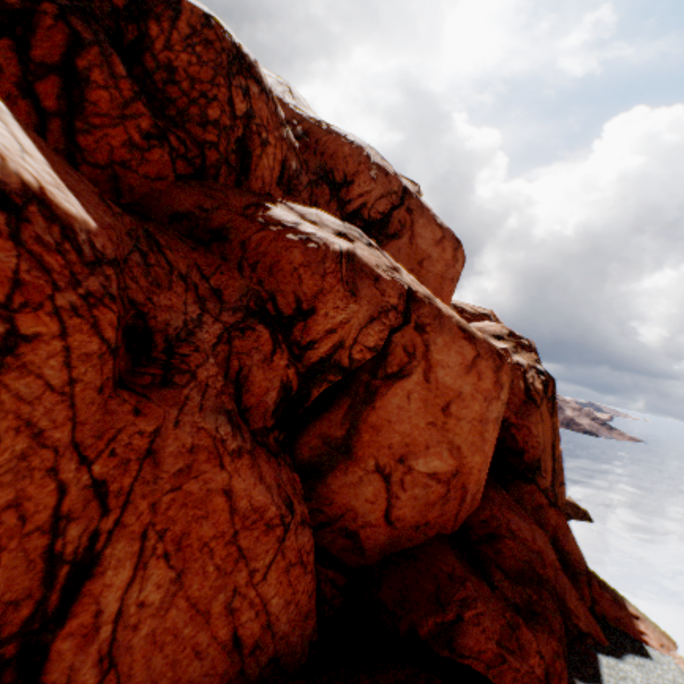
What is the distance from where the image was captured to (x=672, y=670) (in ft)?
76.3

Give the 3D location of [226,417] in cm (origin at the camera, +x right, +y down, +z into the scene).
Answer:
(-295, 194, 1305)

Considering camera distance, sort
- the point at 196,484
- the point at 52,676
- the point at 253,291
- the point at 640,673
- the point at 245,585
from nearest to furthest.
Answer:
1. the point at 52,676
2. the point at 196,484
3. the point at 245,585
4. the point at 253,291
5. the point at 640,673

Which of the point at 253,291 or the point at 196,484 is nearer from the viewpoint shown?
the point at 196,484

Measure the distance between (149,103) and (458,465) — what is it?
58.5ft

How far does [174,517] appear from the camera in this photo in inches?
438

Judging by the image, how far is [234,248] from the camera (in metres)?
16.3

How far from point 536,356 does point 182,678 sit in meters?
33.4

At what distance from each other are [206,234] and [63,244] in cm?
788

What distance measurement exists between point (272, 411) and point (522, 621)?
12.2m

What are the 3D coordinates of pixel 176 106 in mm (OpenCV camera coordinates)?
(-5580, -7958, 17223)

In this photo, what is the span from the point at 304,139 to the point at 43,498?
25567 millimetres

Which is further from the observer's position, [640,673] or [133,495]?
[640,673]

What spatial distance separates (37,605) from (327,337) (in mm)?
10221

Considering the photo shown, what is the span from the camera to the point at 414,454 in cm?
2020

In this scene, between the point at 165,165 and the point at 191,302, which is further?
the point at 165,165

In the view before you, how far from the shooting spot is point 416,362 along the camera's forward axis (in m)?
20.4

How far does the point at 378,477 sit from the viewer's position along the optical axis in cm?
1938

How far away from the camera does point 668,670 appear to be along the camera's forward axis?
23028 millimetres

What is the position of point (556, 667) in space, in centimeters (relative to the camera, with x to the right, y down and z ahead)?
(753, 1136, 1746)

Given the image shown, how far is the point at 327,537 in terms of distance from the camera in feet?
62.2

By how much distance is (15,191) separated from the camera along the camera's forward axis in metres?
7.80

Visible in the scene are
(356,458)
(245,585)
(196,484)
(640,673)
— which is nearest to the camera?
(196,484)
